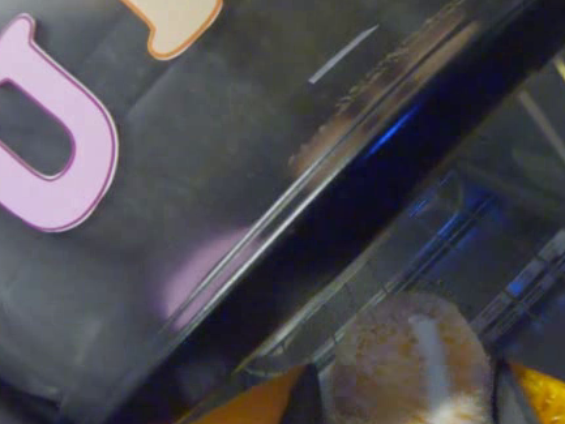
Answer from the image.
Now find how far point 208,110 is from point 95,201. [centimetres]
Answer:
approx. 22.1 cm
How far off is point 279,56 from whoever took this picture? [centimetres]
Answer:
approx. 51.4 cm
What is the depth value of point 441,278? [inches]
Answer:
approx. 11.3 in
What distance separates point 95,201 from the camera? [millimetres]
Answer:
approx. 581 mm
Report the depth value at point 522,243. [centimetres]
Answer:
approx. 24.4 cm
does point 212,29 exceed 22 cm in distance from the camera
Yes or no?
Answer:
yes
